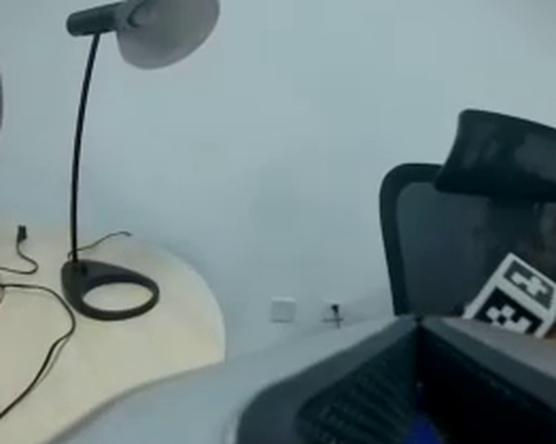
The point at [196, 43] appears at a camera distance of 392mm.
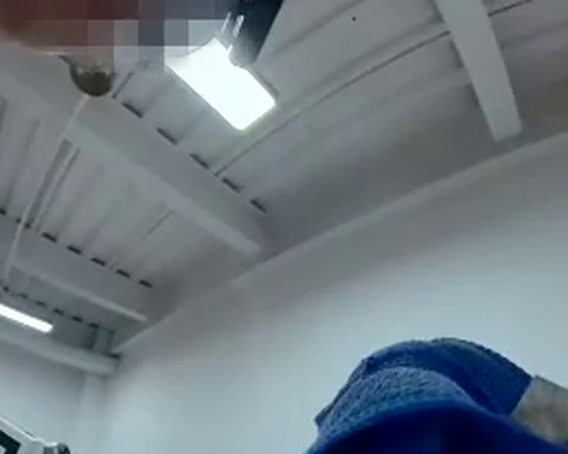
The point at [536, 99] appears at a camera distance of 1222mm.
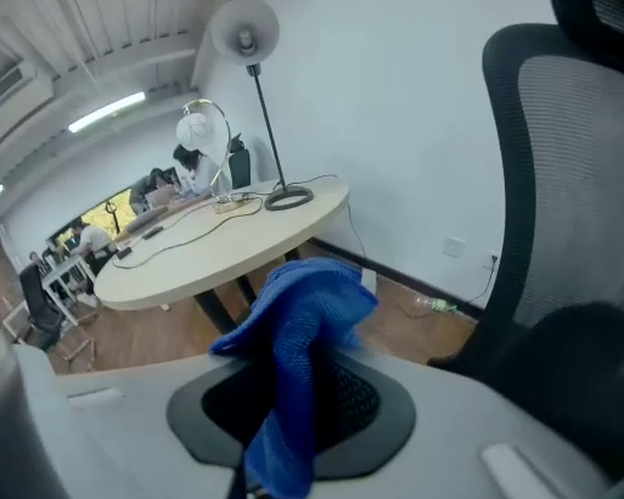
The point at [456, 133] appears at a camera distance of 480mm.
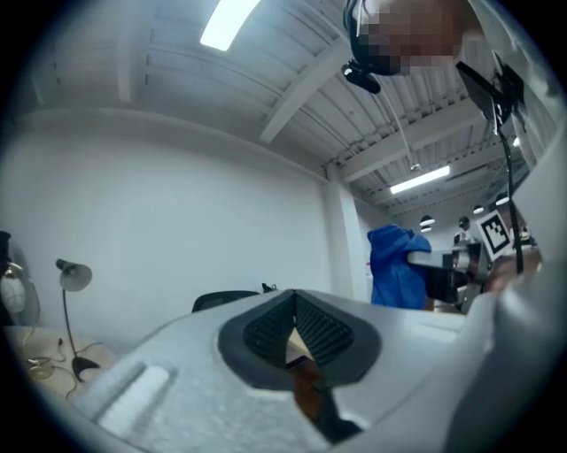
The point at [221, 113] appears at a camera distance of 1028mm.
